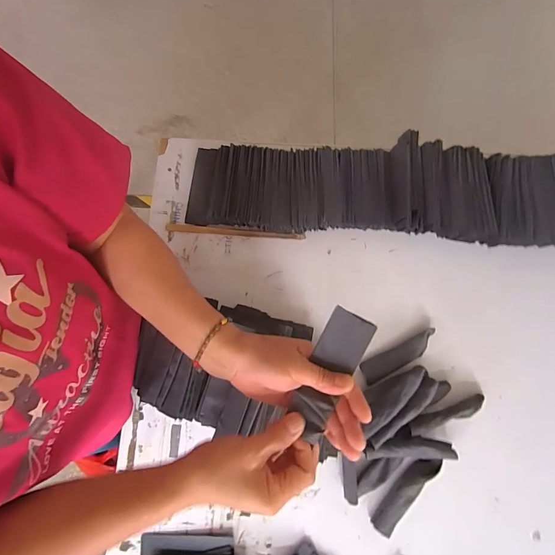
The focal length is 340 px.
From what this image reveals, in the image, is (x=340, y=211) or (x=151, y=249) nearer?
(x=151, y=249)

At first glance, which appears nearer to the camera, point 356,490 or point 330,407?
point 330,407

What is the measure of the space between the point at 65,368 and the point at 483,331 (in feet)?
2.205

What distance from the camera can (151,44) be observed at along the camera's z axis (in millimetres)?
1742

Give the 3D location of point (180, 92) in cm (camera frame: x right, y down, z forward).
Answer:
(-55.1, -105.5, 177.2)

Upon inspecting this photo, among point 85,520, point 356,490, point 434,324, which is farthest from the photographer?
point 434,324

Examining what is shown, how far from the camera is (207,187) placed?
62.6cm

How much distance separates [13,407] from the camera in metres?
0.250

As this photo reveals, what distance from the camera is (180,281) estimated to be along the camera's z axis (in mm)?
381

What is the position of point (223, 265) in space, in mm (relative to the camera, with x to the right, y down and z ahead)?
(-108, -27, 655)

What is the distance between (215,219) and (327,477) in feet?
1.562

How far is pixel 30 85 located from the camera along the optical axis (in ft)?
0.734

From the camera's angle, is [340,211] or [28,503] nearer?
[28,503]

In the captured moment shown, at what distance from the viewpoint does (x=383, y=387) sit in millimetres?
633

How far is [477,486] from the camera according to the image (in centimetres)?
66.1

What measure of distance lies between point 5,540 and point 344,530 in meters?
0.496

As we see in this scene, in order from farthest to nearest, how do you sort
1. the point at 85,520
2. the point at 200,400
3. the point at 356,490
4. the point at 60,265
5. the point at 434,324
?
the point at 434,324, the point at 356,490, the point at 200,400, the point at 85,520, the point at 60,265

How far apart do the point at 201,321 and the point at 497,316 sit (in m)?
0.569

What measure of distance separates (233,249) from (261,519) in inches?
17.64

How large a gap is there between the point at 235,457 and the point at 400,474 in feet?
1.295

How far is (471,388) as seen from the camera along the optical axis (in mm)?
667

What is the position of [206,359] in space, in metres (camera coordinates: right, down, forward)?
(-0.079, 0.086, 0.378)

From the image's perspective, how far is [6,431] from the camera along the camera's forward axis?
0.252m
